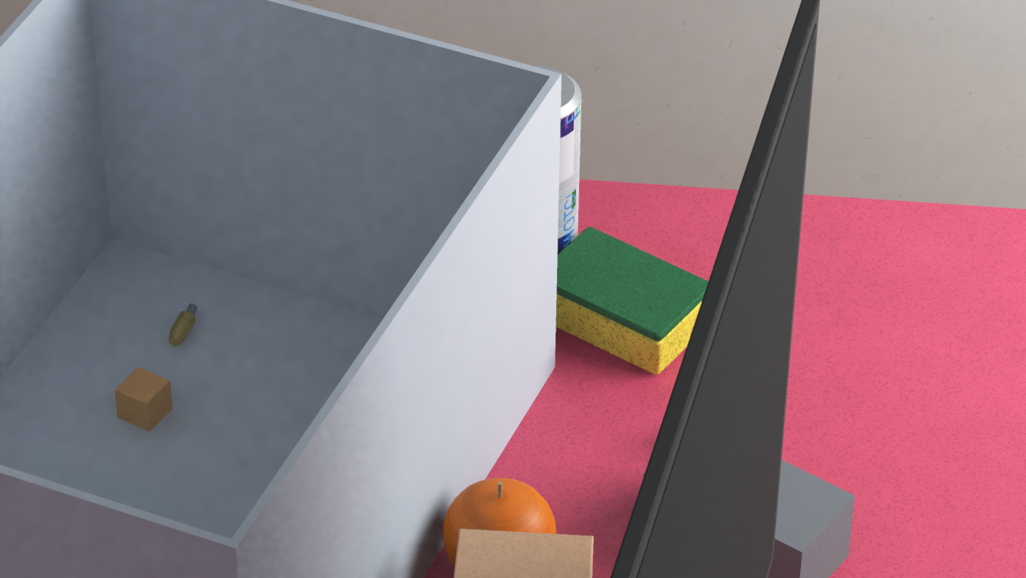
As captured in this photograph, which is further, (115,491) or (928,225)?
(928,225)

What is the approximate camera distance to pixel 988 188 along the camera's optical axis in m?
2.47

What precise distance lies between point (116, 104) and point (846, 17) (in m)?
0.58

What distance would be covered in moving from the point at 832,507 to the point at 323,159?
367 mm

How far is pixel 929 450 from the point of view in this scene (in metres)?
1.99

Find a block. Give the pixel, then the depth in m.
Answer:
(144,399), 1.979 m

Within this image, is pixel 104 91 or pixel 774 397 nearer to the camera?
pixel 774 397

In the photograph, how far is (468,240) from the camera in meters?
1.82

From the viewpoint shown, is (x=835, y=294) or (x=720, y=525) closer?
(x=720, y=525)

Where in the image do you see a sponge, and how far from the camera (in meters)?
(626,300), 2.036 meters

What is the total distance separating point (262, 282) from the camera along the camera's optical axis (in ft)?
6.86

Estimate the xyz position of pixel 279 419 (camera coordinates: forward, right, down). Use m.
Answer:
(2.000, -0.136, 0.076)

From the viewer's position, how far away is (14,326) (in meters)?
2.02

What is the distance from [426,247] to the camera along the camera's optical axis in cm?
201.5

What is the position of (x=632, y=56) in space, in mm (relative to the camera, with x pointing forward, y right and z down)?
(2427, 84, -164)

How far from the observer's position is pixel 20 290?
2.02 meters

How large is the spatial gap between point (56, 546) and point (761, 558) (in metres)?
0.36

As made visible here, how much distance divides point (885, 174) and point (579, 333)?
49.0 cm

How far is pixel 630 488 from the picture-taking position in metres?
1.97
